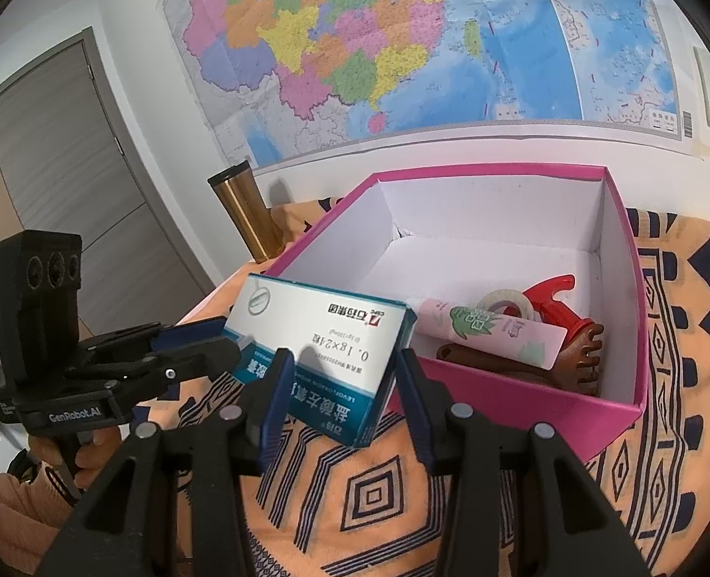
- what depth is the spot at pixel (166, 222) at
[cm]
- 118.4cm, roughly.
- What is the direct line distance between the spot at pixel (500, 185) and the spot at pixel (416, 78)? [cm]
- Around 16.5cm, point to point.
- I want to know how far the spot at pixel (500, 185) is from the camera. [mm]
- It's about 272mm away.
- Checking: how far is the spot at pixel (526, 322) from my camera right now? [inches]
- I'd say 7.7in.
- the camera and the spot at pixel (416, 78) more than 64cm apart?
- No.
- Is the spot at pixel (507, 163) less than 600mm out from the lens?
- Yes.
